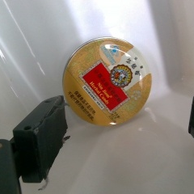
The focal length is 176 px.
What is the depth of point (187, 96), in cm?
16.9
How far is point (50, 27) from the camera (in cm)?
13.7
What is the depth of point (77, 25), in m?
0.140
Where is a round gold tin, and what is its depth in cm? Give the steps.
Position in the image: (107, 81)
Endpoints: (75, 112), (137, 50)
Span in pixels = √((137 - 75)² + (112 - 50)²) = 88 px
Actual span ≈ 6.7 cm
Distance = focal length × actual span / span in pixels = 176 × 6.7 / 88 = 13.4 cm
